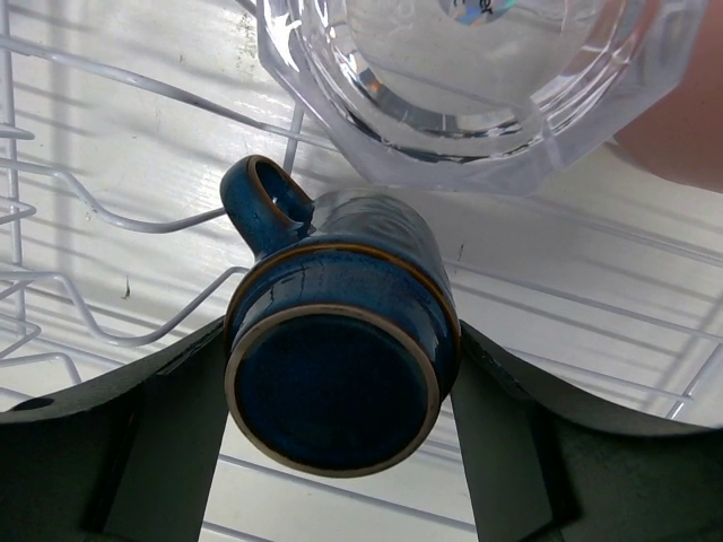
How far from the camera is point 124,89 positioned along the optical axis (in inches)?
7.17

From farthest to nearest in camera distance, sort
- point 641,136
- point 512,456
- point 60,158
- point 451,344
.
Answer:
point 60,158, point 641,136, point 451,344, point 512,456

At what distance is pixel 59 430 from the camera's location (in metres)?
0.060

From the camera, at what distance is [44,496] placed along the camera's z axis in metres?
0.060

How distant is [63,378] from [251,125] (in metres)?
0.192

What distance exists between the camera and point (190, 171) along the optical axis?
19.4cm

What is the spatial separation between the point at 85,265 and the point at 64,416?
18.2 centimetres

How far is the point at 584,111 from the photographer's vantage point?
6.9 cm

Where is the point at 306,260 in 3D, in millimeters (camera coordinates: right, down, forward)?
(-13, -3, 106)

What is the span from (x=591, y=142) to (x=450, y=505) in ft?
0.828

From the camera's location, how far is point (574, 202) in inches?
7.15

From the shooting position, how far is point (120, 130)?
190 millimetres

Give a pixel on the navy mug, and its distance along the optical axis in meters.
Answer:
(339, 373), 0.100 meters

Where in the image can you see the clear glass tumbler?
[486,79]

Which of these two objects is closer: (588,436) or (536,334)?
(588,436)

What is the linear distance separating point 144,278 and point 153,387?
14.9 cm

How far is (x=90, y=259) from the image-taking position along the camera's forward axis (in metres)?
0.219

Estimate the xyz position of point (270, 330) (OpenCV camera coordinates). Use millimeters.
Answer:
(-20, 12, 97)

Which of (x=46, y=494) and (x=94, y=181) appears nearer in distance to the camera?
(x=46, y=494)
